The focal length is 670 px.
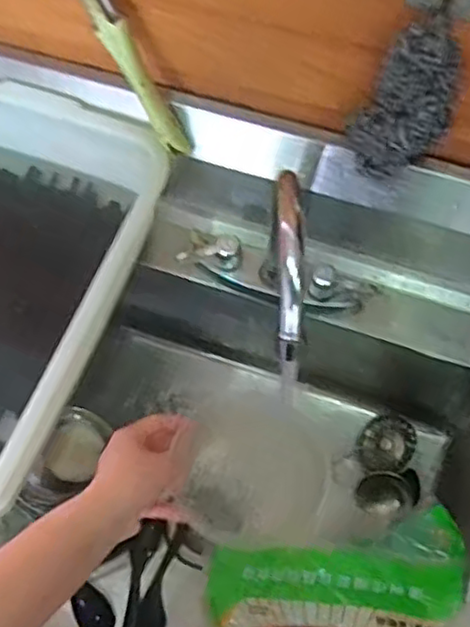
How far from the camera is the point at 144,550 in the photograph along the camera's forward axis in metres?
0.746

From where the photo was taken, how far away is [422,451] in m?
0.793

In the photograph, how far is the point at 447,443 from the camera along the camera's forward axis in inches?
31.42

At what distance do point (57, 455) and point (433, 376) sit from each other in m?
0.447

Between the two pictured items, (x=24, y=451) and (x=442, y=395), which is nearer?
(x=24, y=451)

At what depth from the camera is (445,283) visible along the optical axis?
0.704 m

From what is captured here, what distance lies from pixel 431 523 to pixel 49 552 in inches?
14.09

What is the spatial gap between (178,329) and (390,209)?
0.297m

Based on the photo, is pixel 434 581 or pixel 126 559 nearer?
pixel 434 581

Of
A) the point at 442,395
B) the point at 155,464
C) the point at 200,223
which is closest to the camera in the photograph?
the point at 155,464

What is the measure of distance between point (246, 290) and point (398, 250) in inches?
6.27

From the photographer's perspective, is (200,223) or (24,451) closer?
(24,451)

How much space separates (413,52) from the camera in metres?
0.507

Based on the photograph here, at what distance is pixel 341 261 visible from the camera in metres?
0.702

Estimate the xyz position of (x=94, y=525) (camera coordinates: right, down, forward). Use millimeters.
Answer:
(-98, 148, 455)

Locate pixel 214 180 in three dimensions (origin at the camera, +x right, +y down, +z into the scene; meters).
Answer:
(-0.022, -0.136, 0.713)

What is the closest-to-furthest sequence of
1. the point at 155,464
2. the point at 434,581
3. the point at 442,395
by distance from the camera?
the point at 155,464
the point at 434,581
the point at 442,395

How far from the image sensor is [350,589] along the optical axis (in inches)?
23.05

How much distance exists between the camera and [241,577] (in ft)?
2.079

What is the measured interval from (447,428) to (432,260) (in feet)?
0.736

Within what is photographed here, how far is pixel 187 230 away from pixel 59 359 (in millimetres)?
240

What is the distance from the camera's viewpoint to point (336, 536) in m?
0.754

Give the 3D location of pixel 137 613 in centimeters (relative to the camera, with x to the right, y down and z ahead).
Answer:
(-10.8, 33.2, 71.5)
